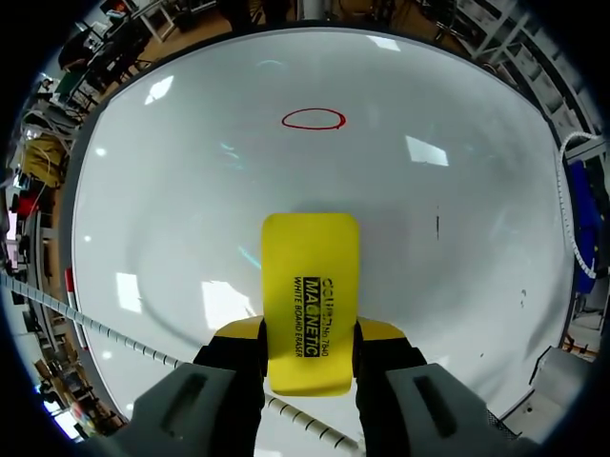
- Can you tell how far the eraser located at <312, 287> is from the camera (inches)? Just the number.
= 3.6
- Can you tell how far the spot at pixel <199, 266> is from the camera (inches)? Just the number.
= 5.0
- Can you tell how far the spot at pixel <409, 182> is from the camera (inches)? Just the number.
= 5.0
